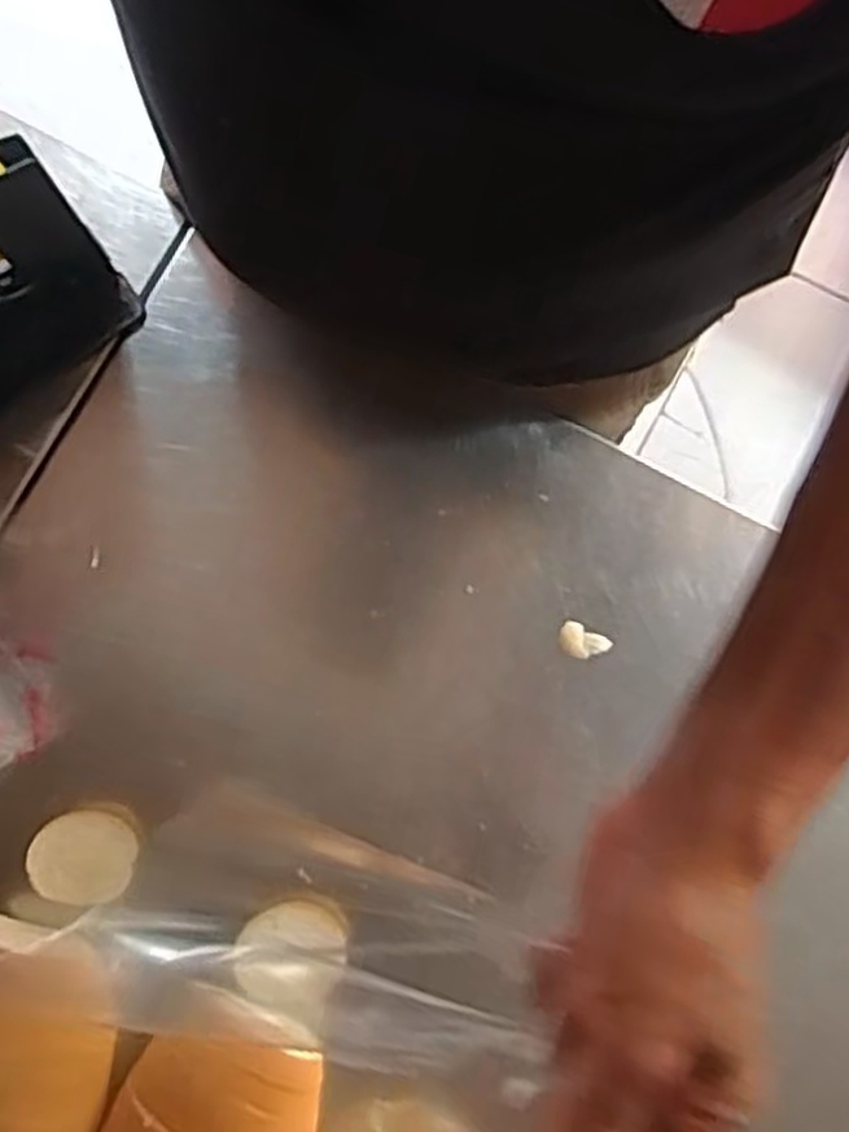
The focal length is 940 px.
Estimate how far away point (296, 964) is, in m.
0.490
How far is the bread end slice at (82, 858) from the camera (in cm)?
50.2
